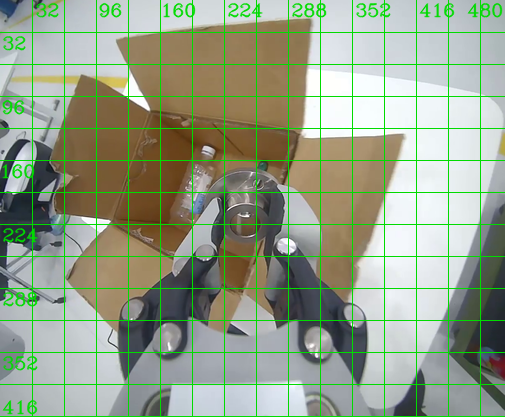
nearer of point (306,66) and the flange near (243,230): flange near (243,230)
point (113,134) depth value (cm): 34.0
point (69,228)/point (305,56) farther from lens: point (69,228)
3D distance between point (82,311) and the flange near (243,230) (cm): 202.9
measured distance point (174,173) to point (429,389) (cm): 127.4
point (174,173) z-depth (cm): 47.6
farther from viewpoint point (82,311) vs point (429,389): point (82,311)
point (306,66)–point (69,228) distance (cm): 219.0
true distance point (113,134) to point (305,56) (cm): 33.6
